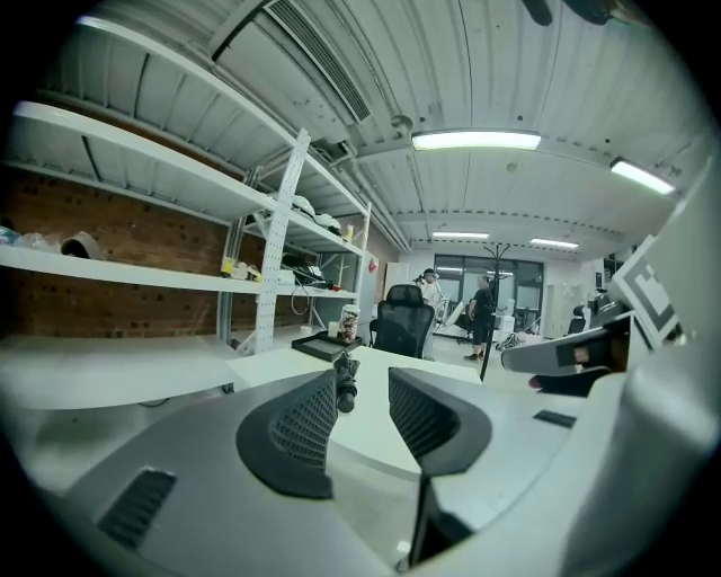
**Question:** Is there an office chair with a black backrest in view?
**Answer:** Yes, there is.

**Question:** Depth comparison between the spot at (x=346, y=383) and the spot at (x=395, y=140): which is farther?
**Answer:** spot at (x=395, y=140)

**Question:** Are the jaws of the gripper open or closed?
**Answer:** They are open.

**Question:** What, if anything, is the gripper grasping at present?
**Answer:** The gripper does not appear to be grasping anything.

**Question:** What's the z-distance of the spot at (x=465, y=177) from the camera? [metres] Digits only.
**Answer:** 2.05

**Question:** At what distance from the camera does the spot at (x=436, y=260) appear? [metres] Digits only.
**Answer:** 4.98

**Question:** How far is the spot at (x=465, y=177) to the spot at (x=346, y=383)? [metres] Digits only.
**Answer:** 2.95

